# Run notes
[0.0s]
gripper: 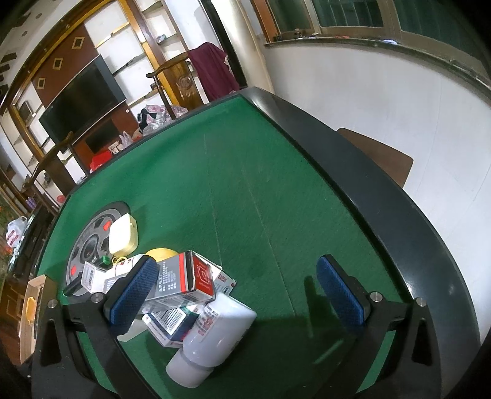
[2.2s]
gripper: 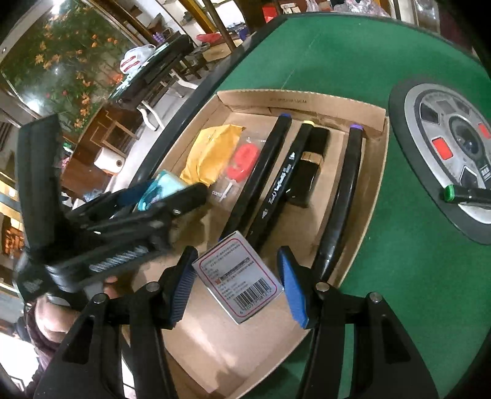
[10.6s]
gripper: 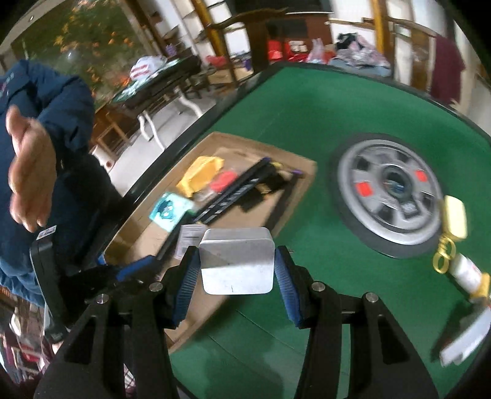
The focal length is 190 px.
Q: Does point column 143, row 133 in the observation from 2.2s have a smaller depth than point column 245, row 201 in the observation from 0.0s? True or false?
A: False.
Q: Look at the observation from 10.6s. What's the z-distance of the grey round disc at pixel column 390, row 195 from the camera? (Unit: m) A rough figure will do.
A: 0.20
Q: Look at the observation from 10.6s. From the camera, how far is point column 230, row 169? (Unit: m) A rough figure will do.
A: 0.31
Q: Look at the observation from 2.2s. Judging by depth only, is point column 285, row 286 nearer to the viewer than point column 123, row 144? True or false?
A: True.
